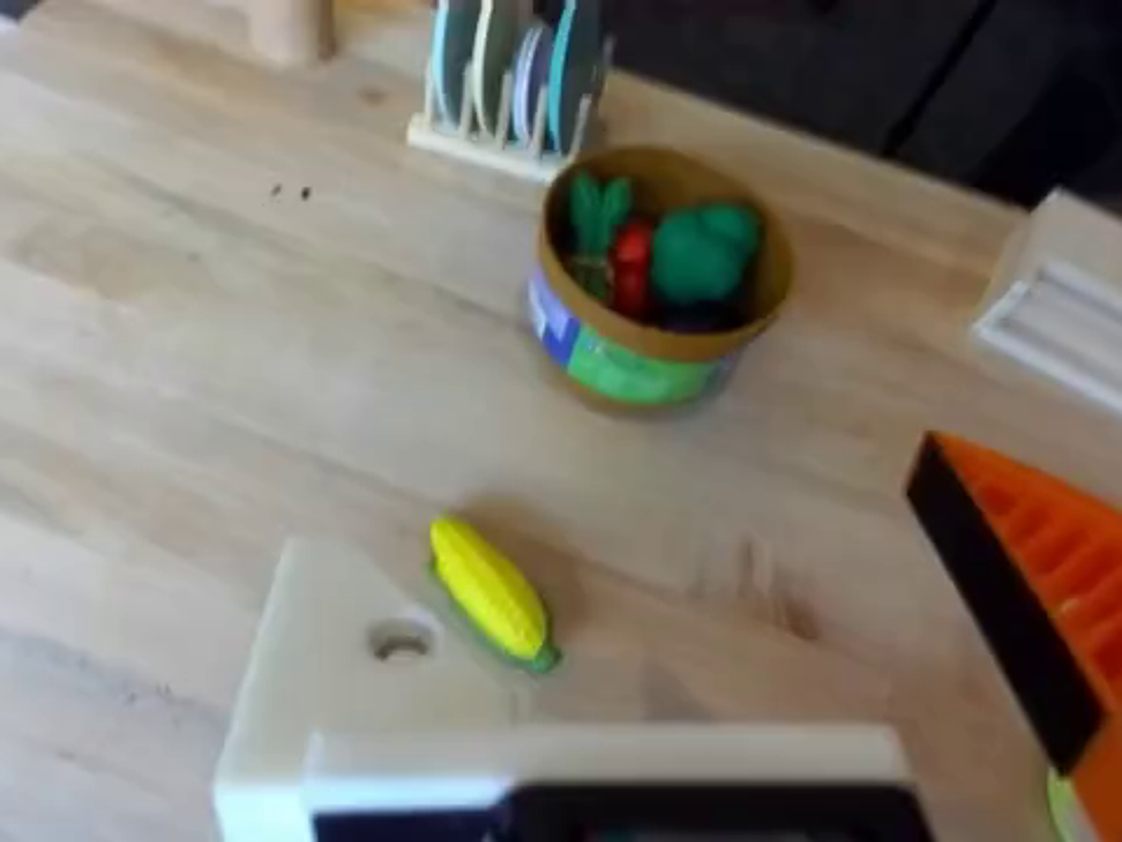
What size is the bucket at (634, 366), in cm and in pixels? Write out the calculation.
True size ≈ 14.8 cm
Edges: (634, 410), (684, 156)
Apparent size = √((684 − 634)² + (410 − 156)²) = 259 px
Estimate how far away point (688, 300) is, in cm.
46.7
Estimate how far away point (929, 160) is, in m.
2.023
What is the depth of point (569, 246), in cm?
47.7
